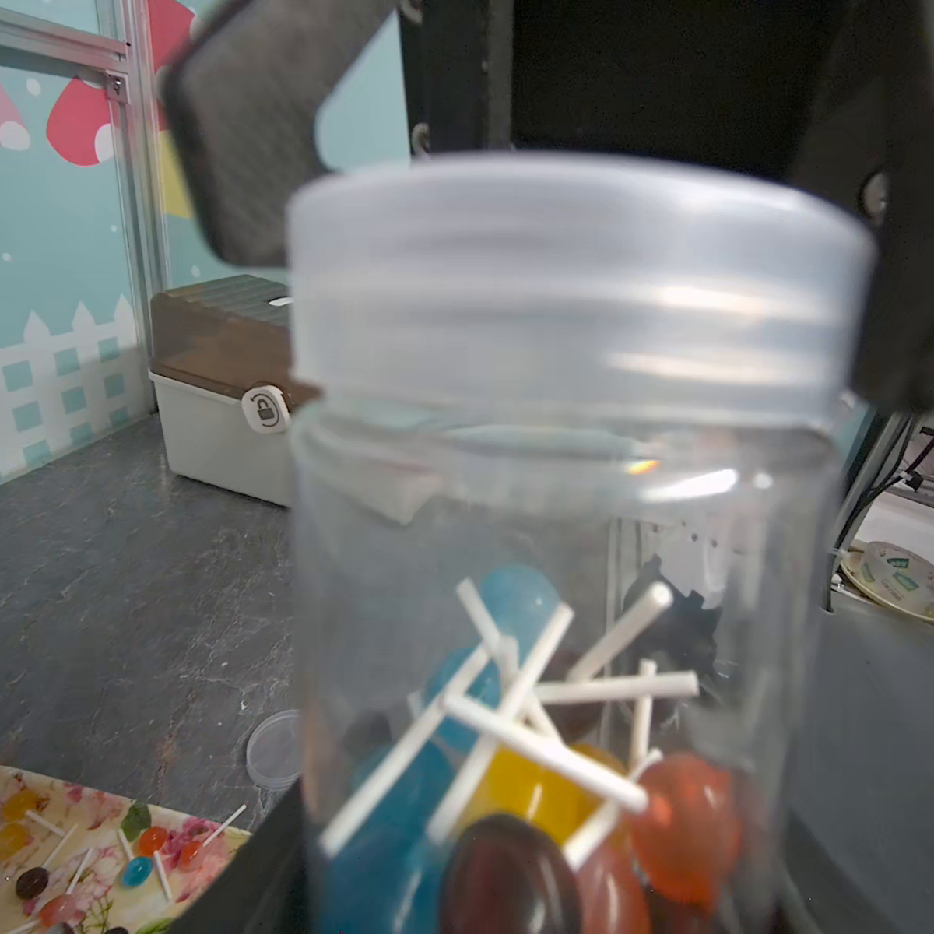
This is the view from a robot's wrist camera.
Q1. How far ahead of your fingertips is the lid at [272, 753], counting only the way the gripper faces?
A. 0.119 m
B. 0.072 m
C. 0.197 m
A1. C

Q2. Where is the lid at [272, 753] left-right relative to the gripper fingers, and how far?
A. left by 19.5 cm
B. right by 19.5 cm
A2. A

